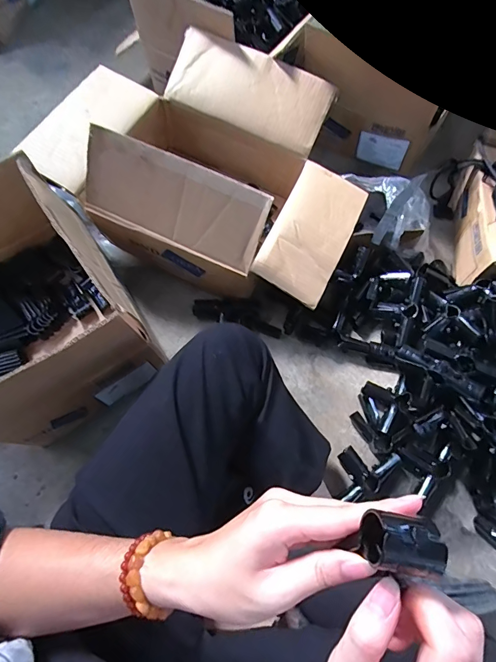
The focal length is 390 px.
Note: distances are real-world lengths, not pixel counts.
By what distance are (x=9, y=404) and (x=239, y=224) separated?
41.6cm

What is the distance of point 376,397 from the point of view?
0.665 meters

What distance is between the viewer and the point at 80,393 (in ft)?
1.972

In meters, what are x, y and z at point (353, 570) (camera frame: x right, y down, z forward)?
(0.061, 0.138, 0.223)

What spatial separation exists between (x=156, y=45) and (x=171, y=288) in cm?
54.7

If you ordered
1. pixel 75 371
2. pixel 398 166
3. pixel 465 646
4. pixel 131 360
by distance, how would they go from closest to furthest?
pixel 465 646, pixel 75 371, pixel 131 360, pixel 398 166

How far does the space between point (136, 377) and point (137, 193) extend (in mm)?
304

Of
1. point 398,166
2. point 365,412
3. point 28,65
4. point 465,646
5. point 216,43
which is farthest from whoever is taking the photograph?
point 28,65

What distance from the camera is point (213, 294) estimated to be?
75.4cm

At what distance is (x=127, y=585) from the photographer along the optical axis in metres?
0.259

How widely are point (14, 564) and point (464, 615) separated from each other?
12.29 inches

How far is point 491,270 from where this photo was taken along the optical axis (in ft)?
2.158

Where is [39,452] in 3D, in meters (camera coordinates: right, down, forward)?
(-0.376, 0.219, 0.697)

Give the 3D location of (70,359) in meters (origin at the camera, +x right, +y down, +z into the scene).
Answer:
(-0.232, 0.037, 0.504)

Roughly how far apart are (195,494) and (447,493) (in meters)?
0.432

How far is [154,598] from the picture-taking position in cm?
25.5

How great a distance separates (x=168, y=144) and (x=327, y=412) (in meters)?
0.665

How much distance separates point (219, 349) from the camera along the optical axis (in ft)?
1.634

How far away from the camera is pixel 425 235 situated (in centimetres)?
75.0

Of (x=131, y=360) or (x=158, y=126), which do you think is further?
(x=158, y=126)

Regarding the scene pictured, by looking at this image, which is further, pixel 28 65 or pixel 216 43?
pixel 28 65

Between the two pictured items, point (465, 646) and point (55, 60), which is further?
point (55, 60)

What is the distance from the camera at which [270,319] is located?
0.742 m
